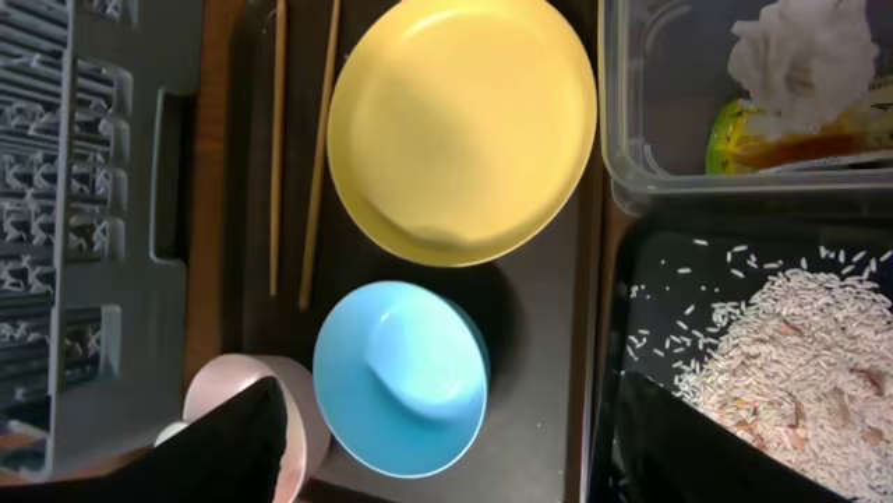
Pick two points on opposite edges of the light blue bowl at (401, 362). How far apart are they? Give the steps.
Real size ≈ 11.5 cm
Edge pixels: (314, 380), (487, 380)
Size in the image = 487 - 314 = 173 px
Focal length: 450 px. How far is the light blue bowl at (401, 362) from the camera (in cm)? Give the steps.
Depth = focal length · real size / size in the image = 450 · 11.5 / 173 = 29.9 cm
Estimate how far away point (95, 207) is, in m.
0.348
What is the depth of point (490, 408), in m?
0.303
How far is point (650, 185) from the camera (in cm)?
17.2
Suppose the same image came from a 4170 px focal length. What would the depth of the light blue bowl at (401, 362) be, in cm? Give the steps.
Depth = focal length · real size / size in the image = 4170 · 11.5 / 173 = 277.2 cm
